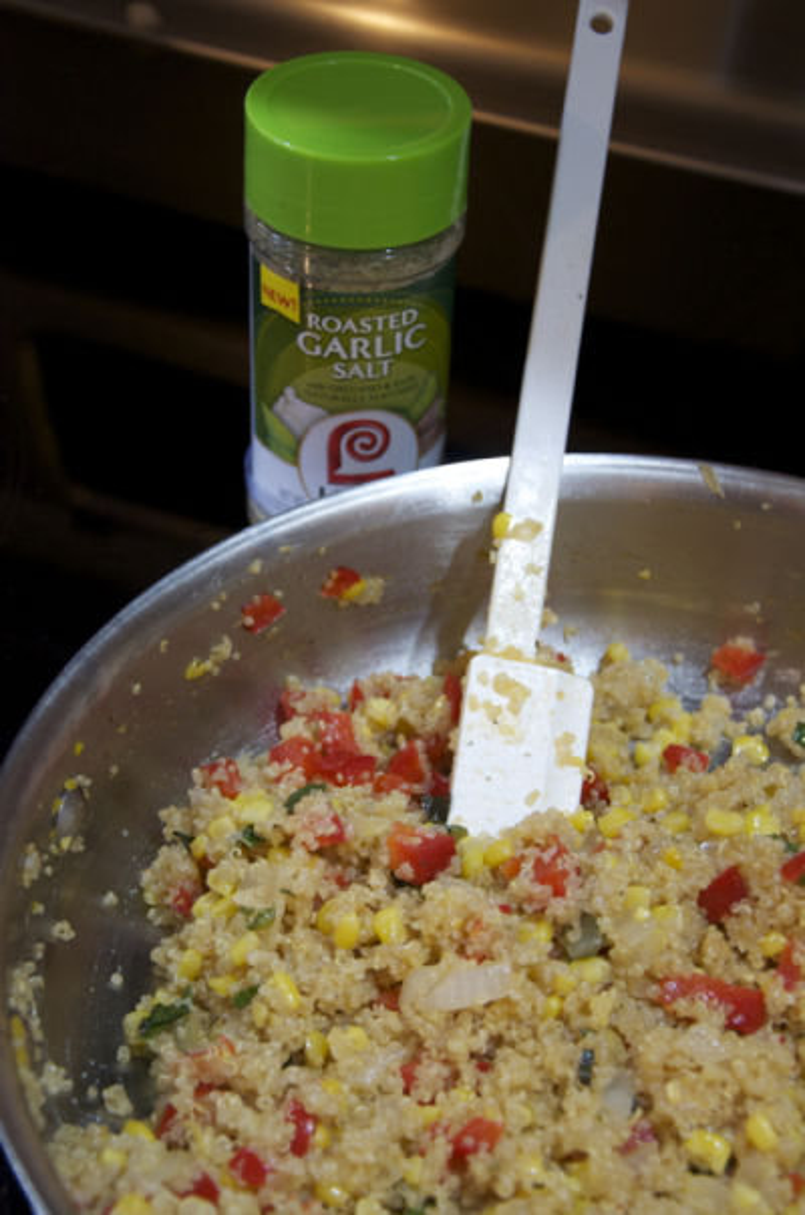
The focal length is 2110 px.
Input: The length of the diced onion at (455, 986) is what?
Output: Approx. 2.6 centimeters
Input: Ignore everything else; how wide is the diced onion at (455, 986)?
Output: Approx. 1.0 centimeters
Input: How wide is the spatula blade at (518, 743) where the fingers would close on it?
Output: Approx. 4.5 centimeters
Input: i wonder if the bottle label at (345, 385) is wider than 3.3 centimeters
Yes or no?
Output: Yes
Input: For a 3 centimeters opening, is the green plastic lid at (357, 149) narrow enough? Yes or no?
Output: No
